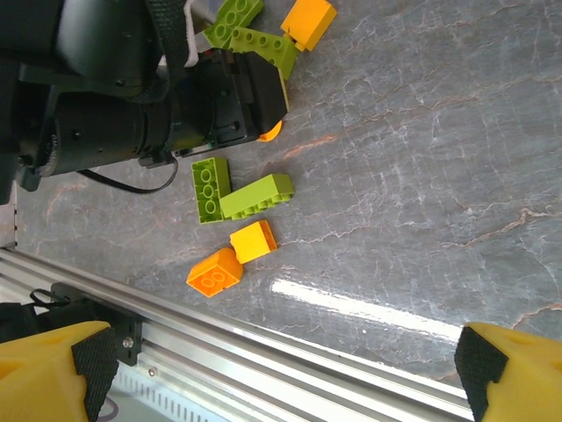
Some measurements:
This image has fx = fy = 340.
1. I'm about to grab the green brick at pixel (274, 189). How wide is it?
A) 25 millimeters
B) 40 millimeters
A)
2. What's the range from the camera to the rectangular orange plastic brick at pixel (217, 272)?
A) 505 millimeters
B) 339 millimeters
B)
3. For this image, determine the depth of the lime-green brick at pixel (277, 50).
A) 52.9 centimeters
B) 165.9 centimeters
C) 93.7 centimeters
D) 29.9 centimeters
D)
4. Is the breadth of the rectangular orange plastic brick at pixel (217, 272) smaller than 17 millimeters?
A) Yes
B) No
B)
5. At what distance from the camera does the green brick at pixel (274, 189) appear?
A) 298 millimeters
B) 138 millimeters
A)
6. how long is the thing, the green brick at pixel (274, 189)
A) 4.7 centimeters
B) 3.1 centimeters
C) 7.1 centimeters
C)
